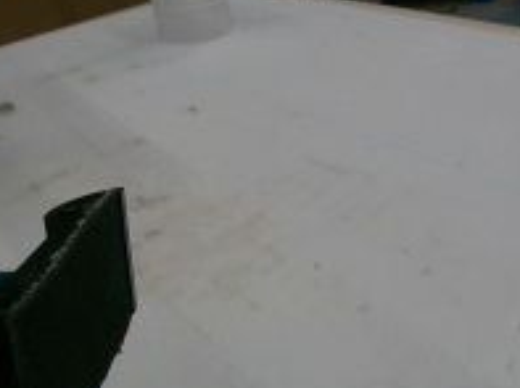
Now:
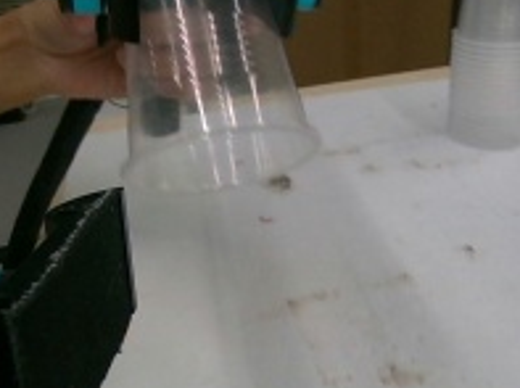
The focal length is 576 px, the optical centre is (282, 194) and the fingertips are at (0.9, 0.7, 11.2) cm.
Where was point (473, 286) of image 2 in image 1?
[203, 131]
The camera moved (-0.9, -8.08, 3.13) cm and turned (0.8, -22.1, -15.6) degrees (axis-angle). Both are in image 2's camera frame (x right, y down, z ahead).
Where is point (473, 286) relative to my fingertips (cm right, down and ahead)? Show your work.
In image 1: (203, 131)
Lens distortion: small
Without the rotation = (203, 131) rotated by (-0.8, 22.1, 15.6) degrees = (446, 149)
Parallax in y = 149 - 286 = -137 px
Pixels from centre = 149 - 194 = -45 px
Depth = (focal length * move down - pixels from centre * move ahead) / parallax = (576 * (-8.08) - (-45) * 3.13) / (-137) = (-4654.08 - (-140.85)) / (-137) = -4513.23 / (-137) = 32.9 cm
Right of the camera = (x - centre x) * depth / focal length = (473 - 282) * 32.9 / 576 = 10.9 cm
Down from the camera = (y - centre y) * depth / focal length = (286 - 194) * 32.9 / 576 = 5.3 cm
From the fingertips = (right, down, depth) - fingertips = (10.9, 5.3, 32.9) - (0.9, 0.7, 11.2) = (10.0, 4.6, 21.7) cm
Between the fingers? no
